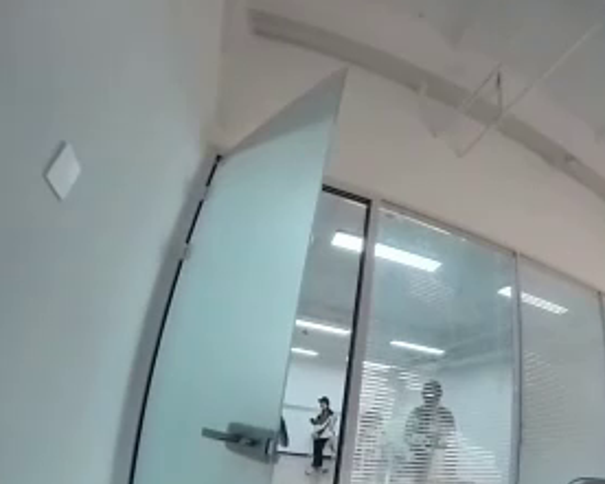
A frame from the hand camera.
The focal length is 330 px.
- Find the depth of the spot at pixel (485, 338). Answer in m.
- Roughly 1.651 m from the viewpoint.
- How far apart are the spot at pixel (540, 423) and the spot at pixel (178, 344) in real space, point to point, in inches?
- About 80.1 in apart.
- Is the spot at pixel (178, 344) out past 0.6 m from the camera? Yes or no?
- Yes
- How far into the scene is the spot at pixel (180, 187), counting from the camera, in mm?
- It's 1490 mm away.
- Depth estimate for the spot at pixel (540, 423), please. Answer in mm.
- Approximately 1452 mm.
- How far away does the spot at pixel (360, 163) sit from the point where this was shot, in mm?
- I'd say 1989 mm.
